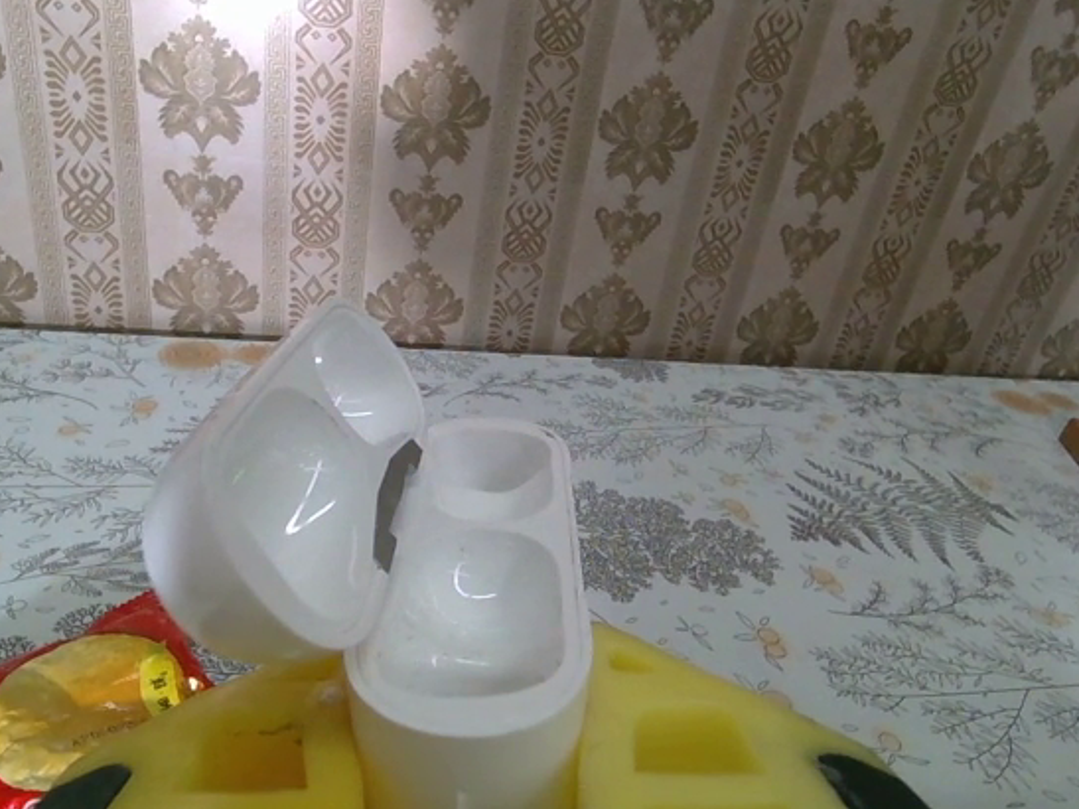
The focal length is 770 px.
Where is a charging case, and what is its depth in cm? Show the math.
Pixel: (322, 523)
Edge pixels: (242, 382), (573, 774)
Size in pixels = sqrt((573 - 242)^2 + (774 - 382)^2) = 513 px
Real size ≈ 4.5 cm
Depth = focal length * real size / size in pixels = 770 * 4.5 / 513 = 6.8 cm
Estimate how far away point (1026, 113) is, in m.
0.537
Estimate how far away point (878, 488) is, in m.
0.455
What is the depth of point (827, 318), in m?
0.597
